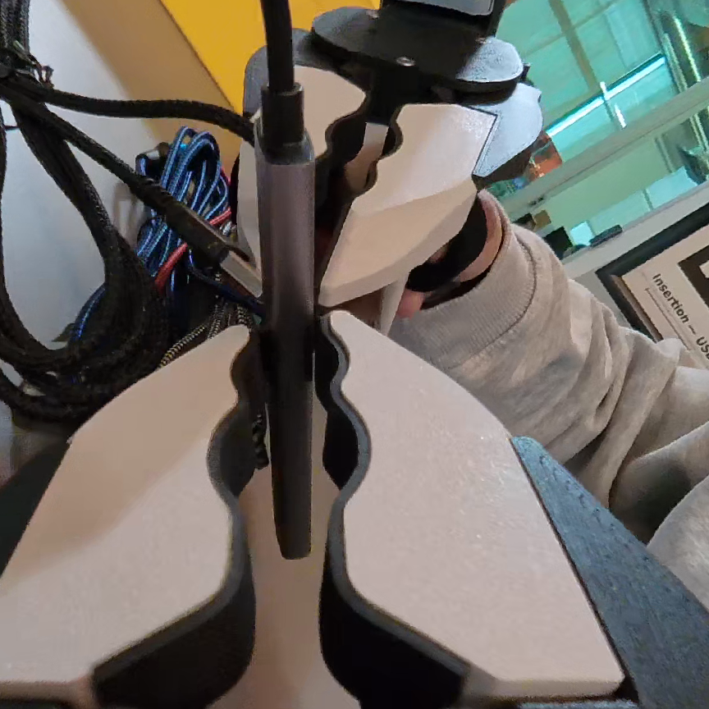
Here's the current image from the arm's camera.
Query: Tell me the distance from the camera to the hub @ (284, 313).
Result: 12.0 cm
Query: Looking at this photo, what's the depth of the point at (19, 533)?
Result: 7.5 cm
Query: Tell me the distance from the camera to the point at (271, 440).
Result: 13.4 cm
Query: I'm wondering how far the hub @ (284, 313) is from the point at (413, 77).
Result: 12.8 cm
